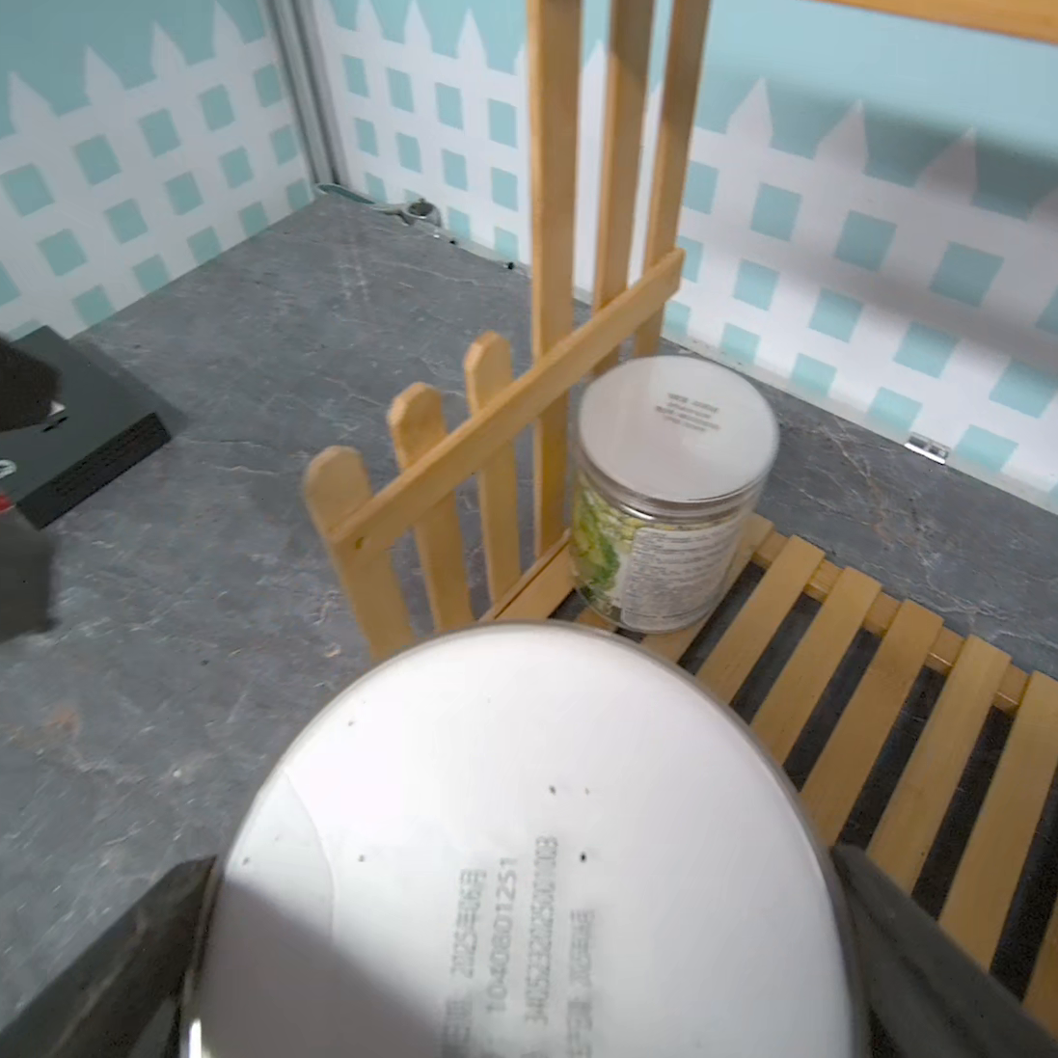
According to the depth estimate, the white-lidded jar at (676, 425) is 0.277 meters from the camera.
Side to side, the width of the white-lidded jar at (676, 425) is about 0.075 meters.
